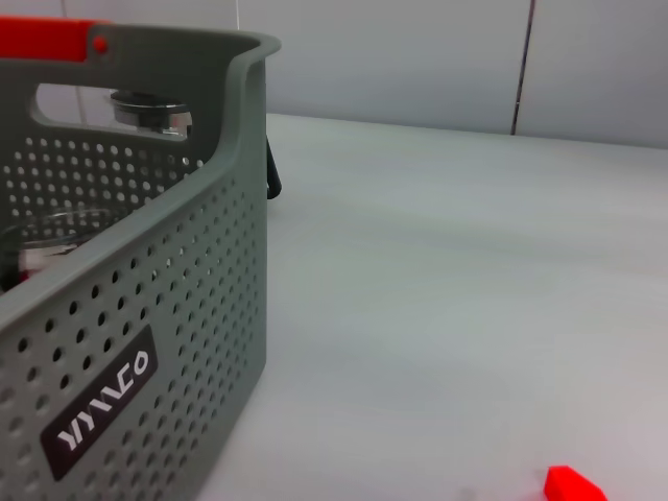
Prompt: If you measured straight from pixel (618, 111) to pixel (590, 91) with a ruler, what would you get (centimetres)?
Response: 4.0

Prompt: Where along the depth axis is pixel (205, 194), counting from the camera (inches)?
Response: 10.2

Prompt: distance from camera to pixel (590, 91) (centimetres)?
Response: 75.1

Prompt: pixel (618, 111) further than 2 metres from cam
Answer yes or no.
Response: no

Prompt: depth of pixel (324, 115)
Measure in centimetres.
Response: 87.5

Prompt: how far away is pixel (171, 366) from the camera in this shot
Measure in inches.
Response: 10.0

